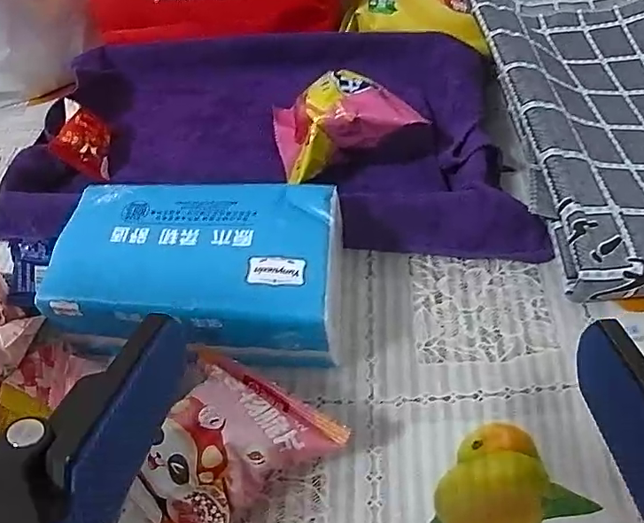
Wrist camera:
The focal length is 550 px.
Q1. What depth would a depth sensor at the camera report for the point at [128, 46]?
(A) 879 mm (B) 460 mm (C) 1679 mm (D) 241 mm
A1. (B)

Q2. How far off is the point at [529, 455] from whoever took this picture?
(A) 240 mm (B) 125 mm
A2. (A)

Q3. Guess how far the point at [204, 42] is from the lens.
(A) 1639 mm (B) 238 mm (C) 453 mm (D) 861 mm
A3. (C)

